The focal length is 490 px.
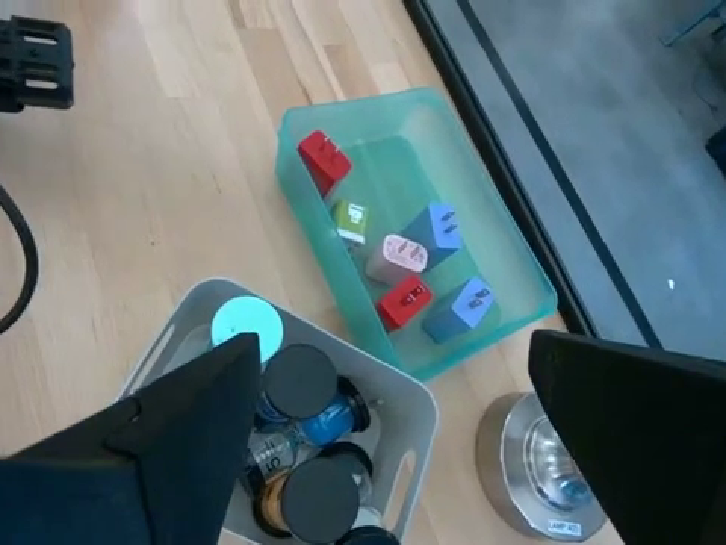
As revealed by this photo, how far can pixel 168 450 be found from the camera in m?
0.066

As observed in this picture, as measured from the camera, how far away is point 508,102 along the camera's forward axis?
203.9cm

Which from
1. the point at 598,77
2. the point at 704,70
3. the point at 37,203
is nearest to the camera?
the point at 37,203

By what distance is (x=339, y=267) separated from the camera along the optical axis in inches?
16.36

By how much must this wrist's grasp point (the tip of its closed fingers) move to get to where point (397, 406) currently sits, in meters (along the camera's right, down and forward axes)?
(0.017, 0.085, 0.270)

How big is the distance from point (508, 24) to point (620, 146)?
749 millimetres

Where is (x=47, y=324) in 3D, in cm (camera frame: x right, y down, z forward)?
(-22.8, 3.8, 35.0)

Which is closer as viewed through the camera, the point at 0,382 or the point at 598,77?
the point at 0,382

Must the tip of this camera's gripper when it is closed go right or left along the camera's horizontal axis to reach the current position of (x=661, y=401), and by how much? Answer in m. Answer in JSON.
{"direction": "right", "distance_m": 0.033}

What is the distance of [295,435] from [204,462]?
0.297 m

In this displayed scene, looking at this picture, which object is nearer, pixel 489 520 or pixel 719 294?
pixel 489 520

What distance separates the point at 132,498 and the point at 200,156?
1.406ft

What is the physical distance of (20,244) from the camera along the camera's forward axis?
362 millimetres

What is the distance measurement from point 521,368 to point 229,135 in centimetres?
36.6

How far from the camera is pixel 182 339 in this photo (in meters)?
0.371

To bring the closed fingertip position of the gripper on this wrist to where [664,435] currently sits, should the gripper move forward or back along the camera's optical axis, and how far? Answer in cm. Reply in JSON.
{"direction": "back", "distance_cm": 4.0}

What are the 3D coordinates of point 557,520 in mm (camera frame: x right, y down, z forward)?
(161, 205, 409)

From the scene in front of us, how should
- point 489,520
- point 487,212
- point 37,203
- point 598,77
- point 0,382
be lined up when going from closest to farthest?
point 0,382 → point 37,203 → point 489,520 → point 487,212 → point 598,77

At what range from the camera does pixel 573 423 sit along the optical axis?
0.300ft

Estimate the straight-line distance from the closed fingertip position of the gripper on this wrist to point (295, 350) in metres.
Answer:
0.206

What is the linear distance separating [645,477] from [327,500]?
237 mm

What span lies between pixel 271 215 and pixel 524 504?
33.0cm

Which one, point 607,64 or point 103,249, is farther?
point 607,64

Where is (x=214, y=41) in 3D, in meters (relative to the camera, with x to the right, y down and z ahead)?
(-0.154, -0.238, 0.501)

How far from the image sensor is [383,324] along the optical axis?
0.413m

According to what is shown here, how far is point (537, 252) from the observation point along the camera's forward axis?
1.787ft

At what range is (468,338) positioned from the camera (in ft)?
1.538
